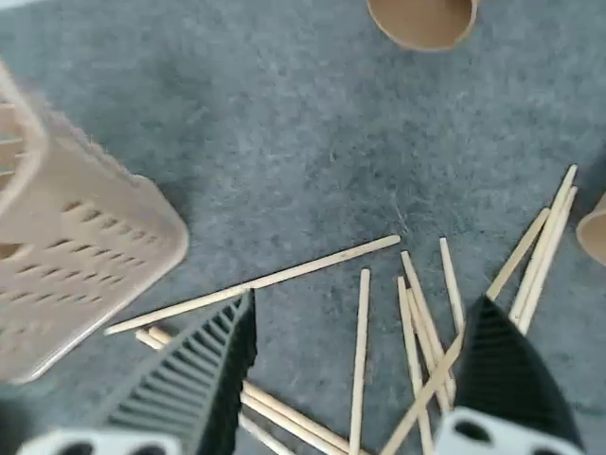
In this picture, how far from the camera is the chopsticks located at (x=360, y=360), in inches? 10.5 in
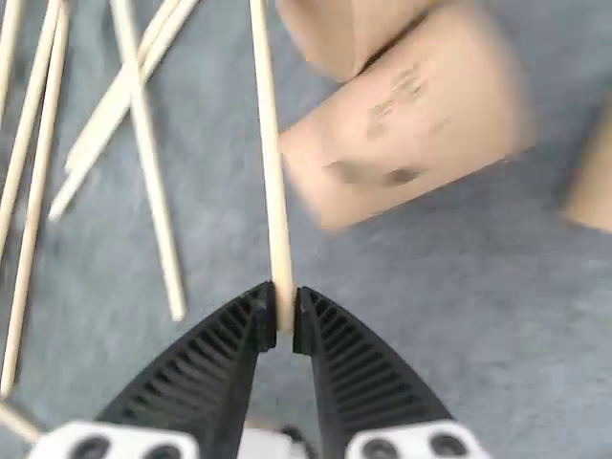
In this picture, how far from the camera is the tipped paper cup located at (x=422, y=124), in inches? 6.6 in
